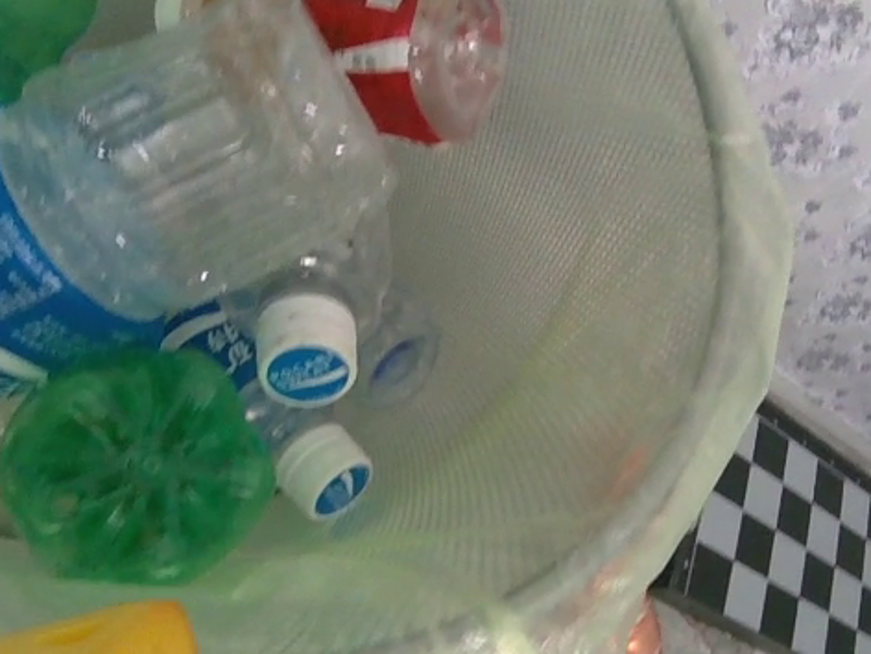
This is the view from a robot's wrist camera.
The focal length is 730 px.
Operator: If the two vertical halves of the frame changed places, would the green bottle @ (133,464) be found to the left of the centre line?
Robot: no
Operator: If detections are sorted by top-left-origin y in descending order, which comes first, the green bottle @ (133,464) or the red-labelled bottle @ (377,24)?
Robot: the green bottle
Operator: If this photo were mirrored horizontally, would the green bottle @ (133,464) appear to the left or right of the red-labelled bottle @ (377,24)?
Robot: right
